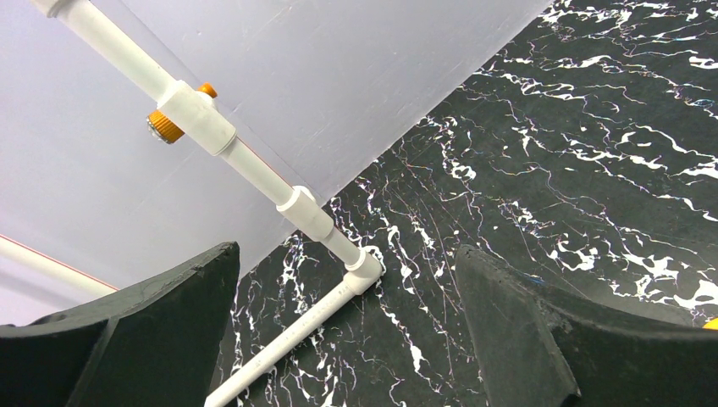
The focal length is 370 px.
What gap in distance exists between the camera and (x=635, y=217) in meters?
0.333

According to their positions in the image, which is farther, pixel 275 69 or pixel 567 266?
pixel 275 69

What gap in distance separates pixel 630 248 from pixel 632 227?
0.021 m

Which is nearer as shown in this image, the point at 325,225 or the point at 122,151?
the point at 325,225

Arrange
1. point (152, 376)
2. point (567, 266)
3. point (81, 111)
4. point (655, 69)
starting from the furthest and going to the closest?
point (81, 111) → point (655, 69) → point (567, 266) → point (152, 376)

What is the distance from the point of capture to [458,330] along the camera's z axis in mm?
377

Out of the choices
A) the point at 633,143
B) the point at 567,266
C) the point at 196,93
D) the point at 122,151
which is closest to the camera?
the point at 196,93

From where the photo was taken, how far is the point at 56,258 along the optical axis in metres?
0.596

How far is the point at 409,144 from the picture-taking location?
625 millimetres

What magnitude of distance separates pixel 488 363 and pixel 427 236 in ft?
1.209

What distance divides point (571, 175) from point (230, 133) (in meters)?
0.359

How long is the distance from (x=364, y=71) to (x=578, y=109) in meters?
0.312

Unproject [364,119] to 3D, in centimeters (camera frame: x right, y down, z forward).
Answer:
(2.1, -14.9, 62.9)

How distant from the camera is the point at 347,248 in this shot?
442mm

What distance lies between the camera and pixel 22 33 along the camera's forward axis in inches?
17.90

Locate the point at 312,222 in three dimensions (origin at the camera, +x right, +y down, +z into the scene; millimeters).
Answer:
(-43, 17, 402)

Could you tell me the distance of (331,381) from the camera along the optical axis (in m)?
0.439

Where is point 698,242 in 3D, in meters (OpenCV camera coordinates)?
(0.280, 0.029, 0.292)

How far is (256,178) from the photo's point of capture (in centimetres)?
36.4

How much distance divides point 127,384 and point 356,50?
1.874ft

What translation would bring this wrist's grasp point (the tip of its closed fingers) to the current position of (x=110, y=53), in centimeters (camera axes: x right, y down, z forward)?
(-18.3, -13.5, 12.8)

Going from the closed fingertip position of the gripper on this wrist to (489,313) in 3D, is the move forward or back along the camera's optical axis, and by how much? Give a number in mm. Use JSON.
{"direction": "back", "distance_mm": 36}

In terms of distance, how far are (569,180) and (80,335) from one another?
44.2 centimetres

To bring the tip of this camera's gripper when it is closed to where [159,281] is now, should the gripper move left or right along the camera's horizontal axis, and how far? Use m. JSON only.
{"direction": "left", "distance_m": 0.050}

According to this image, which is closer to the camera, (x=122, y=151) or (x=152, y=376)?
(x=152, y=376)

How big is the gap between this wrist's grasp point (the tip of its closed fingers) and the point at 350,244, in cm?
29.7

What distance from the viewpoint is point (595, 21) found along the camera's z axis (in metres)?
0.514
